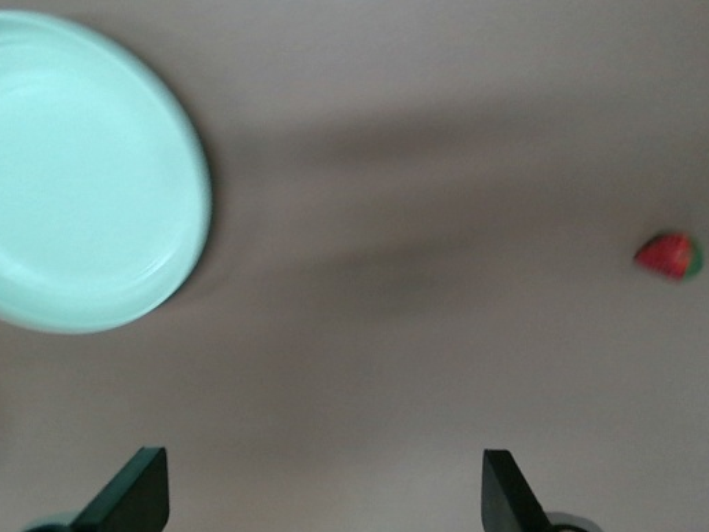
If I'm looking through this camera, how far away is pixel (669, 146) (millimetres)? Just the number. 335
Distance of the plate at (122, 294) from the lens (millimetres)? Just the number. 366
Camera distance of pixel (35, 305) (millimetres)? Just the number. 366
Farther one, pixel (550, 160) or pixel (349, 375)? pixel (349, 375)
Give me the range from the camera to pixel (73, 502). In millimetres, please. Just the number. 460
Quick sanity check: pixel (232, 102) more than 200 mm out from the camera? Yes
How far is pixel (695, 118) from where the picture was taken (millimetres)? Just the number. 329
